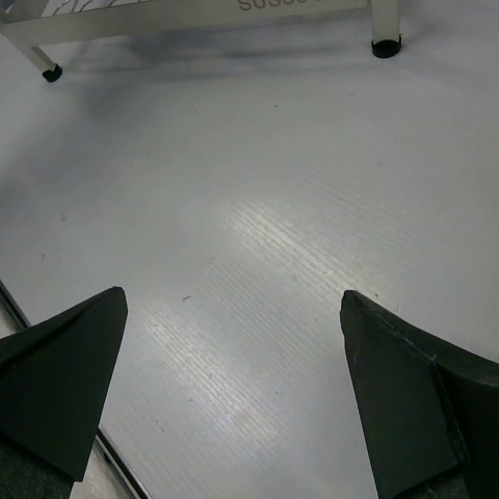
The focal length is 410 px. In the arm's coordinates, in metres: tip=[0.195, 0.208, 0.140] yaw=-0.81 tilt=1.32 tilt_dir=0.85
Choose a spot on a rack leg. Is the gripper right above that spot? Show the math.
Rack leg: at (386, 46)
Going straight down, the gripper lands at: (311, 357)
Error right in the picture ≈ 0.080 m
Error up in the picture ≈ 0.239 m
Picture right, in the arm's axes = (cos(yaw), sin(yaw)) = (cos(-0.81), sin(-0.81)) = (0.689, -0.724)
Picture up, in the arm's axes = (-sin(yaw), cos(yaw)) = (0.724, 0.689)
Move = error right · picture right + error up · picture up = 0.080 · (0.689, -0.724) + 0.239 · (0.724, 0.689) = (0.228, 0.107) m
Target = tip + move = (0.195, 0.208) + (0.228, 0.107) = (0.423, 0.315) m
Length of the move = √(0.228² + 0.107²) = 0.252 m
Lined up (within 0.02 m)? 0.252 ≥ 0.02, so no
